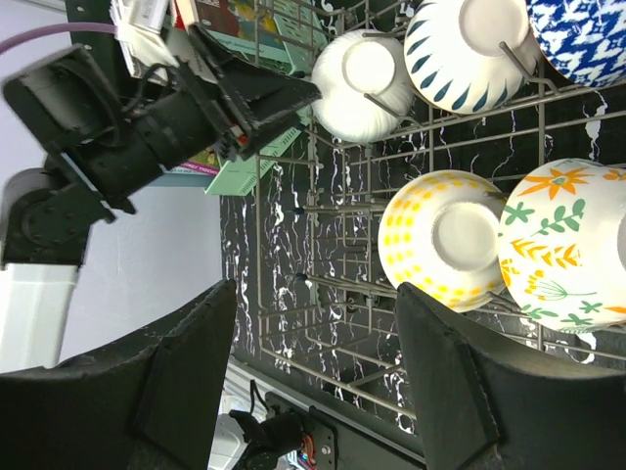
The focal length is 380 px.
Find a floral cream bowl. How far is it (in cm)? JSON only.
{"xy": [561, 247], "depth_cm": 22.0}
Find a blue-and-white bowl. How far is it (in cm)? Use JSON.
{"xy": [460, 69], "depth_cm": 29.2}
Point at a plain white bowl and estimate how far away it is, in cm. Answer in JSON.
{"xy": [359, 64], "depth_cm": 37.5}
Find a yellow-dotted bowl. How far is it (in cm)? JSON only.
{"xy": [437, 232], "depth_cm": 28.1}
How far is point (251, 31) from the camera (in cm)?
50.4
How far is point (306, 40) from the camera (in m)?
0.545
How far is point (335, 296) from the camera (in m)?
0.591
